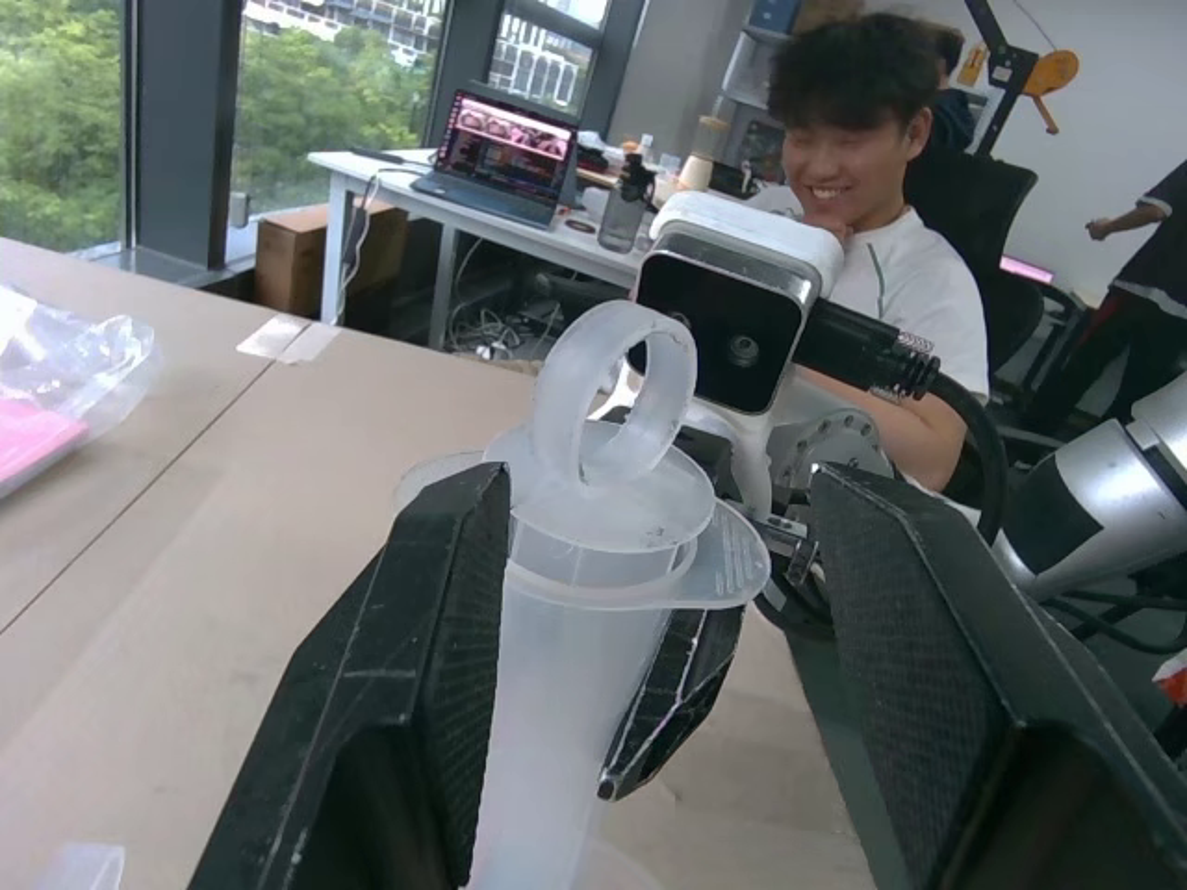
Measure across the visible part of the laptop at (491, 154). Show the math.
Real size: about 26.0 cm
Opposite edges: (443, 139), (563, 177)
Apparent size = sqrt((563 - 443)^2 + (177 - 139)^2) = 126 px
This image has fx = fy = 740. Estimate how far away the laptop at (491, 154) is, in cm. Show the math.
Distance from the camera = focal length * real size / apparent size = 740 * 26.0 / 126 = 152.7 cm
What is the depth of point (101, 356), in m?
0.431
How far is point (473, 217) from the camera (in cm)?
139.5
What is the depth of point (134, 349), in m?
0.442
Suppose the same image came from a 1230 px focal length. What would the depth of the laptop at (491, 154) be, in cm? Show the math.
Distance from the camera = focal length * real size / apparent size = 1230 * 26.0 / 126 = 253.8 cm
